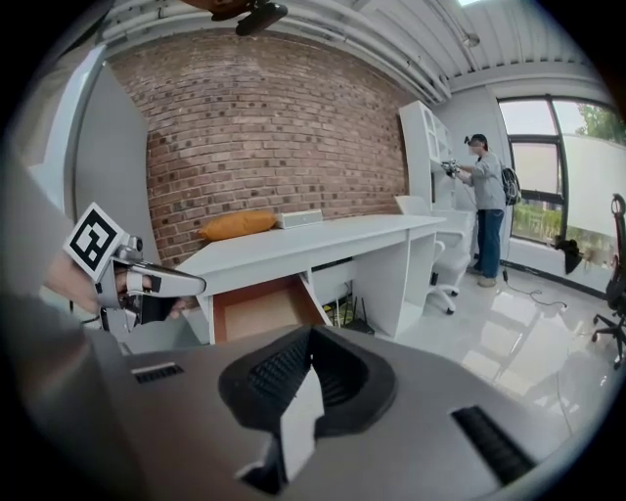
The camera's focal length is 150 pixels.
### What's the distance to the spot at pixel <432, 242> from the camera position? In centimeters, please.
About 77.0 centimeters

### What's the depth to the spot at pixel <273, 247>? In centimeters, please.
About 37.3 centimeters

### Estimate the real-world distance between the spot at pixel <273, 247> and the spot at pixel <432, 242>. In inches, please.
About 36.4 inches

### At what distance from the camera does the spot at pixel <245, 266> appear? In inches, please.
About 13.6 inches

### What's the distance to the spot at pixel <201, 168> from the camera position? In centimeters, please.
About 62.3 centimeters

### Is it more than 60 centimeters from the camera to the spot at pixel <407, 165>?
Yep

